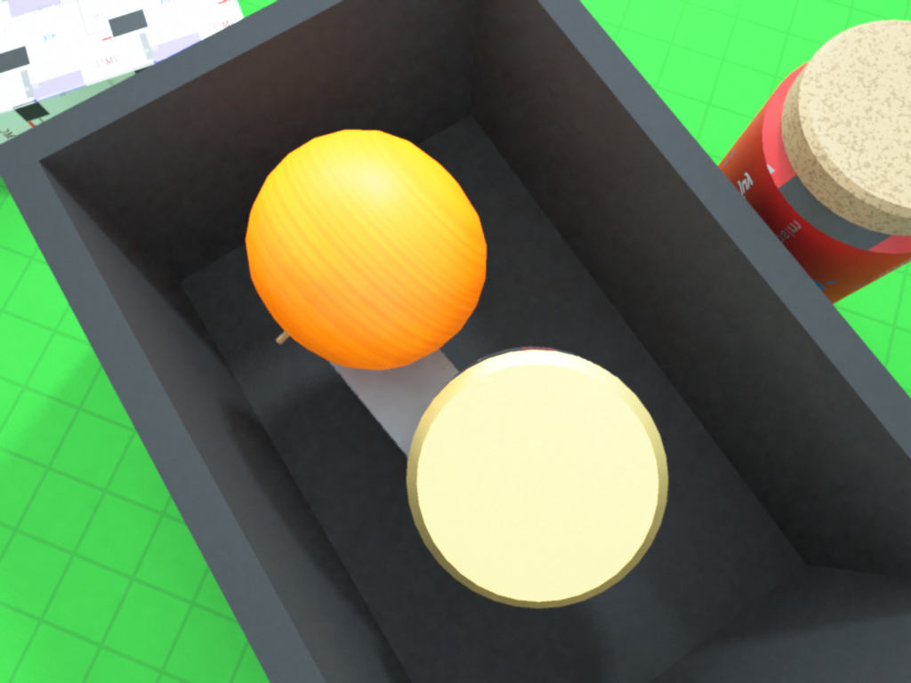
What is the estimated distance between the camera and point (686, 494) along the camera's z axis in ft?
1.008

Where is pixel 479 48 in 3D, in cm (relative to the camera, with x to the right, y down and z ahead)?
(1.1, -13.3, 30.1)

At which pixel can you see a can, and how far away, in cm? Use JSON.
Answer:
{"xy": [536, 478], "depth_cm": 21.3}

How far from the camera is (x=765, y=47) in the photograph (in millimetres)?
372

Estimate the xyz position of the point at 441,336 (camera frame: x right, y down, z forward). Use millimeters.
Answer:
(-5, -2, 223)

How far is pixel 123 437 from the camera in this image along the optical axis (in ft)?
1.035

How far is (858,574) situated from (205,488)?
0.244m

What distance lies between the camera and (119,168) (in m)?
0.243

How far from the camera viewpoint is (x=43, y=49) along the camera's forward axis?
0.323 meters

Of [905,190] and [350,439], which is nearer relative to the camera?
[905,190]

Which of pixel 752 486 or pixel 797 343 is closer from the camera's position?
pixel 797 343

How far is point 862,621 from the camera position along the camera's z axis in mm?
225

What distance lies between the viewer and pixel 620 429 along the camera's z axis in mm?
210

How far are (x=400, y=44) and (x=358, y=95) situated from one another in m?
0.029

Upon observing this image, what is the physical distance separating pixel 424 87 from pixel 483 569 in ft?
0.711

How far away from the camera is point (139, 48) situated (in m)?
0.324

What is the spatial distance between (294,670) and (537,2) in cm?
23.0

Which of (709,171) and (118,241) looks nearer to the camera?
(709,171)
